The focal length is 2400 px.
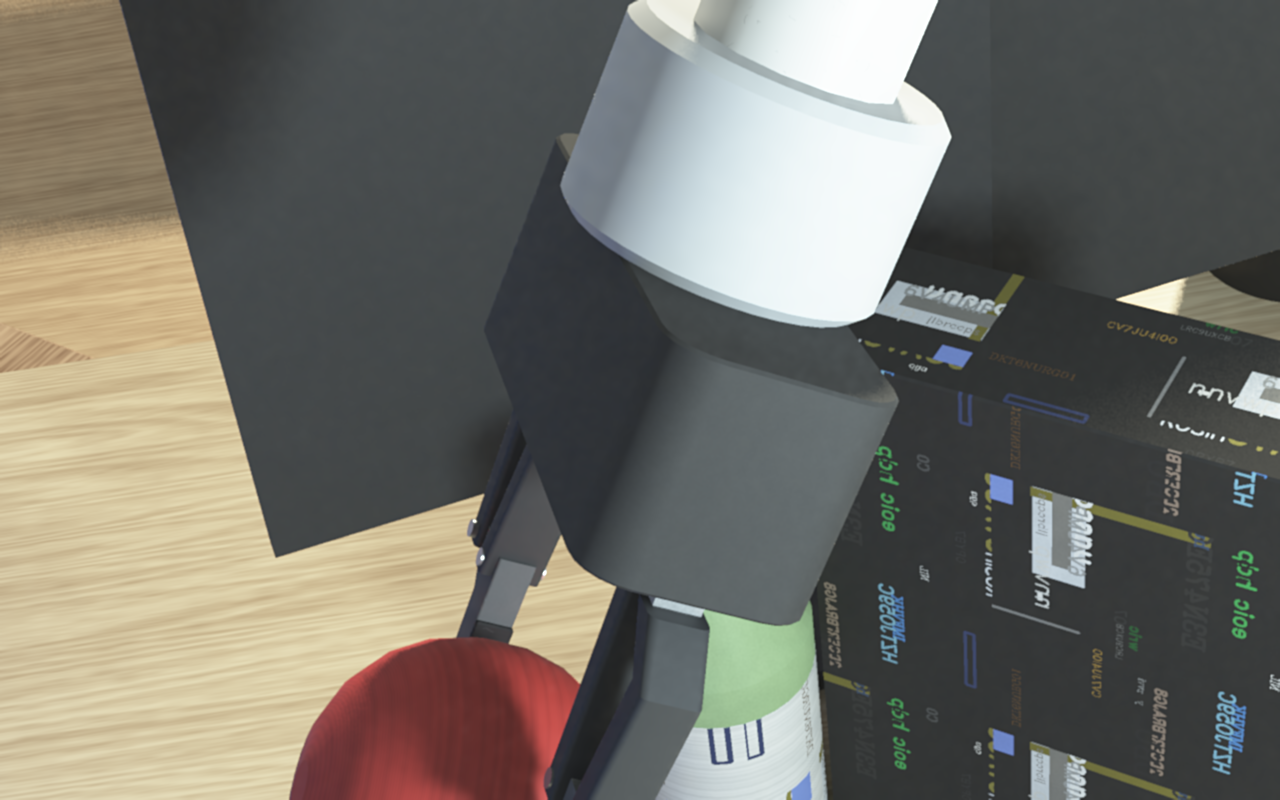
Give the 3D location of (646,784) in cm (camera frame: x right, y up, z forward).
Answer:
(0.1, -7.6, 47.2)

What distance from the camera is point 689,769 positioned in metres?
0.786

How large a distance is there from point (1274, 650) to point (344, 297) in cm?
33.3

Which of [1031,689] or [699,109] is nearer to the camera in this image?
[699,109]

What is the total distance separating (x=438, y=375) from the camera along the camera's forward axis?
2.825ft

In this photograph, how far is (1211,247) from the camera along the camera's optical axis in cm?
95.2

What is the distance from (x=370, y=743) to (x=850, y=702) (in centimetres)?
31.9

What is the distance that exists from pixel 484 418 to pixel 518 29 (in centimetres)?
16.0

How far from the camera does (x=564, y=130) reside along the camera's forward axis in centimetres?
81.6

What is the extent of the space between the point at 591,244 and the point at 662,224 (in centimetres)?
3.4

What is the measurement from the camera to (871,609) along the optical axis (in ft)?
2.540

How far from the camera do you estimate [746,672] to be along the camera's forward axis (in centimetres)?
76.0

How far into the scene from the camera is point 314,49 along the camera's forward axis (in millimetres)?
766

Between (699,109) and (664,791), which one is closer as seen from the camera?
(699,109)

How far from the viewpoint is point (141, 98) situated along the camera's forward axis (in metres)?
2.963

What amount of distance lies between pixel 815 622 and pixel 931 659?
151 mm

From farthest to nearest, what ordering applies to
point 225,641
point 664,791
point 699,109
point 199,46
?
point 225,641 → point 664,791 → point 199,46 → point 699,109

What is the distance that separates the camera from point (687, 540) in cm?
45.6

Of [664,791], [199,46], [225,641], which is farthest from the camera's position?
[225,641]

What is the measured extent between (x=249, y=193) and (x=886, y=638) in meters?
0.255

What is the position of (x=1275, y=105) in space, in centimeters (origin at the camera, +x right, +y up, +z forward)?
(24.3, 11.3, 91.8)

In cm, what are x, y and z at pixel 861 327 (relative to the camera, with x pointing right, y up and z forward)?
(6.7, 2.2, 72.2)

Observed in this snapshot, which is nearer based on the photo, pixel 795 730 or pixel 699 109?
pixel 699 109
